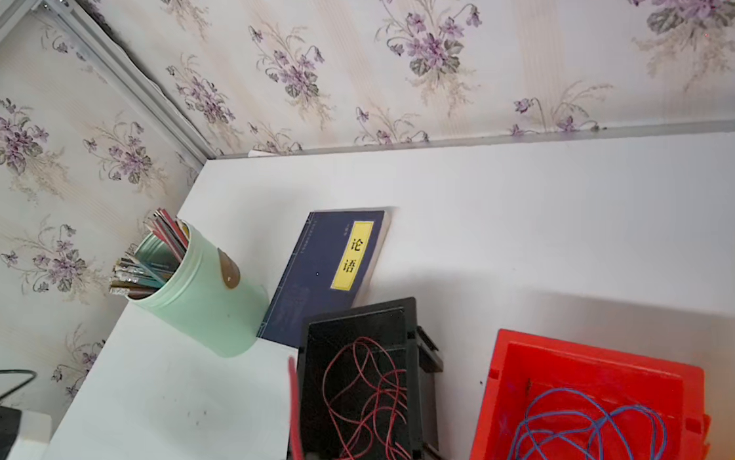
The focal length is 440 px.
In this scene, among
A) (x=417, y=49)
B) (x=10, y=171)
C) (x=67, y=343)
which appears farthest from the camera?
(x=67, y=343)

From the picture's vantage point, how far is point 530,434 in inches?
14.68

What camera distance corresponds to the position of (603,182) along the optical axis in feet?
1.605

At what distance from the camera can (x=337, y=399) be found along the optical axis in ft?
1.504

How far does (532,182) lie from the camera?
1.714 ft

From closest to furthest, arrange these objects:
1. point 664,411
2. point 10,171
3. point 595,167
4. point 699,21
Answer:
point 664,411 < point 699,21 < point 595,167 < point 10,171

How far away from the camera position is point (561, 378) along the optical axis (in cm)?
37.6

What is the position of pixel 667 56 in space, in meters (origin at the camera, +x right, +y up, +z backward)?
(0.274, 0.151, -0.466)

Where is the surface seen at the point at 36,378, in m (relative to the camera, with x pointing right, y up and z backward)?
(-0.548, -0.230, -0.648)

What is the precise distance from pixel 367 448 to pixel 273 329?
19.7 cm

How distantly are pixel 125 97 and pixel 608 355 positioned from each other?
79.8cm

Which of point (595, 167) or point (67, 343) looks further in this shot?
point (67, 343)

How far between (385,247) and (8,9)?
629 millimetres

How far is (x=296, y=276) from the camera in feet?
1.894

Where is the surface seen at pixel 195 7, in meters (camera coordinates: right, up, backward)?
(-0.247, 0.297, -0.601)

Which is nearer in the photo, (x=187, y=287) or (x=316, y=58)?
(x=187, y=287)

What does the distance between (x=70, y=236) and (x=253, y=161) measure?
33.8 cm

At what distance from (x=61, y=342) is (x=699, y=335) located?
2.739 feet

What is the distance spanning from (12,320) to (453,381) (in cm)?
66.4

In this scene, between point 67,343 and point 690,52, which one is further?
point 67,343

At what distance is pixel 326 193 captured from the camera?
0.651 meters

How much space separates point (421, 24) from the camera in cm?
52.0

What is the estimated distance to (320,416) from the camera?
1.384 ft
